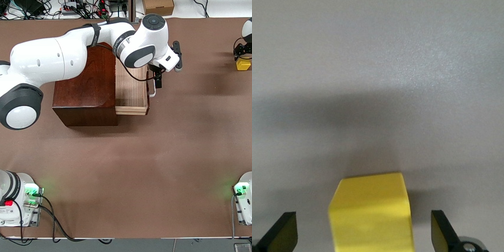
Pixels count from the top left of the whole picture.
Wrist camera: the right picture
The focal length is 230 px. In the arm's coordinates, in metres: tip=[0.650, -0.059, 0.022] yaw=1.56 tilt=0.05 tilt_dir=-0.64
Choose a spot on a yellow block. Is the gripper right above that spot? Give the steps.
Yellow block: pixel (373, 228)
Spot straight below the gripper: (363, 215)
Gap right in the picture: about 0.008 m
Gap up in the picture: about 0.006 m, after correcting for the viewing angle (in raw pixels, the point is below the landing spot)
Picture right, in the arm's axes = (cos(yaw), sin(yaw)) = (cos(1.56), sin(1.56)) = (0.011, 1.000)
Picture up, in the arm's axes = (-sin(yaw), cos(yaw)) = (-1.000, 0.011)
Move = gap right * picture right + gap up * picture up = 0.008 * (0.011, 1.000) + 0.006 * (-1.000, 0.011) = (-0.006, 0.008) m
Goal = tip + move = (0.650, -0.059) + (-0.006, 0.008) = (0.644, -0.051) m
Length of the move = sqrt((-0.006)^2 + 0.008^2) = 0.010 m
Lined up (within 0.02 m)? 0.010 < 0.02, so yes
